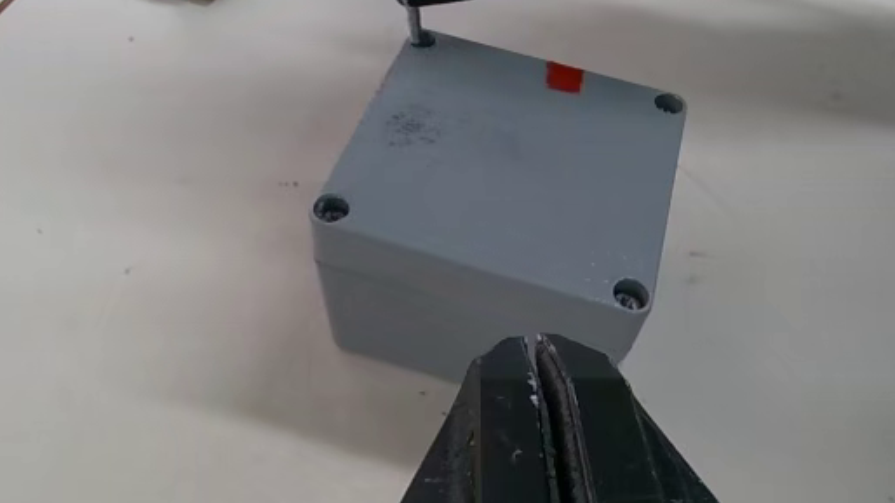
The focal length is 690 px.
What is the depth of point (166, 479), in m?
0.17
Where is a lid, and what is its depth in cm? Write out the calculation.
Position in the image: (500, 167)
Opposite edges: (352, 141), (665, 221)
Span in the image = sqrt((665 - 352)^2 + (221 - 141)^2) = 323 px
Physical span: about 7.3 cm
Distance = focal length * physical span / span in the image = 690 * 7.3 / 323 = 15.6 cm
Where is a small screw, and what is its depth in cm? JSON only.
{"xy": [417, 26], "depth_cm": 17.7}
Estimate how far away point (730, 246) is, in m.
0.22
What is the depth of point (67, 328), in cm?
18.9
